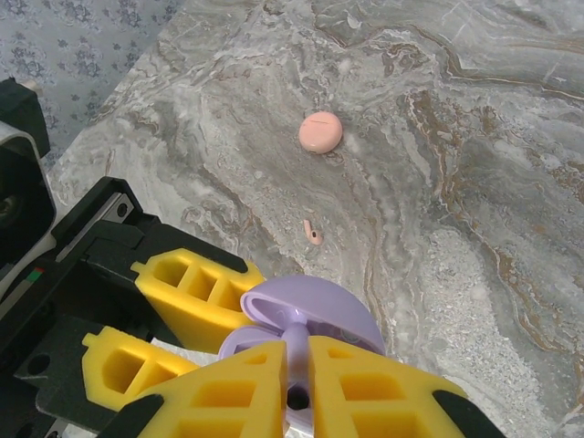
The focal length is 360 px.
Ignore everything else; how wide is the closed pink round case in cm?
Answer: 5
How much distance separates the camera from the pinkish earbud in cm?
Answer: 37
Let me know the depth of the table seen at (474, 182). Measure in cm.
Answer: 33
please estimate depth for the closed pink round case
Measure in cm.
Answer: 39
